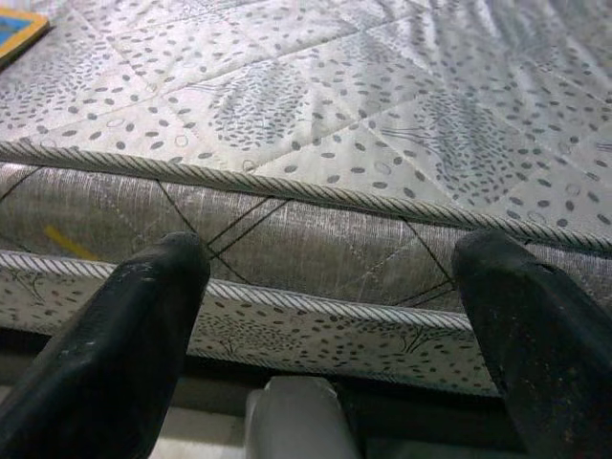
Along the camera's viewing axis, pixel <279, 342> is 0.32 meters out.
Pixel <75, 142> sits 0.24 meters from the camera.
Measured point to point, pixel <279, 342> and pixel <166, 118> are 0.19 meters apart.
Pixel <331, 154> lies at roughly 0.25 meters from the camera.
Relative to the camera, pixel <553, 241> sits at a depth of 0.22 meters.
